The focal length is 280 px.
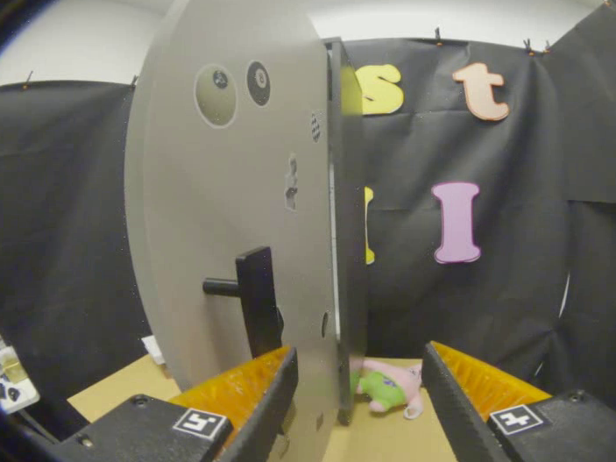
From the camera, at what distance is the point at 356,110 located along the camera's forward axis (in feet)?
1.85

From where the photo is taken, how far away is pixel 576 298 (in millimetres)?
618

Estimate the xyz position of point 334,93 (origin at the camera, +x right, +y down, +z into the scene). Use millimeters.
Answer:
(37, -273, 432)

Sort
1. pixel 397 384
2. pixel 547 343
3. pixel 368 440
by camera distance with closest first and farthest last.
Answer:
1. pixel 368 440
2. pixel 397 384
3. pixel 547 343

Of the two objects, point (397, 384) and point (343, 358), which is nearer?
point (343, 358)

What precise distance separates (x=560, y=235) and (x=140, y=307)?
73.36 inches

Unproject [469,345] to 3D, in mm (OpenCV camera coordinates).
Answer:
(626, 529, 901)

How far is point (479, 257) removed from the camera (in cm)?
86.3

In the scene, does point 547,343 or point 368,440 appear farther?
point 547,343

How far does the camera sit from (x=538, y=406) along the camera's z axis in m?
0.06

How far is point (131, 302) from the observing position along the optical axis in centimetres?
114.8

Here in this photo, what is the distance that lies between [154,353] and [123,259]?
0.60 meters

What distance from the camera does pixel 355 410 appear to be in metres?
0.62

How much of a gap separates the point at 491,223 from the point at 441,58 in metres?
0.78

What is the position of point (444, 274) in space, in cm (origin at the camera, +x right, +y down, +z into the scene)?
(48.6, 18.1, 91.7)

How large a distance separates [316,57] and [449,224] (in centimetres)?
77.5

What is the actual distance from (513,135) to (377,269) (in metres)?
0.78

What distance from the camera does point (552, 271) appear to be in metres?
0.73

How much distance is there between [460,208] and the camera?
87.5 cm

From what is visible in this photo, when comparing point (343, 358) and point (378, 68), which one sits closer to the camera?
point (343, 358)

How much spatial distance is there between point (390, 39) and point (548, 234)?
1101mm

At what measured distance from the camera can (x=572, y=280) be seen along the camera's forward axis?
25.76 inches

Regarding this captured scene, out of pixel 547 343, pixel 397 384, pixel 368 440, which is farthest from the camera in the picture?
pixel 547 343
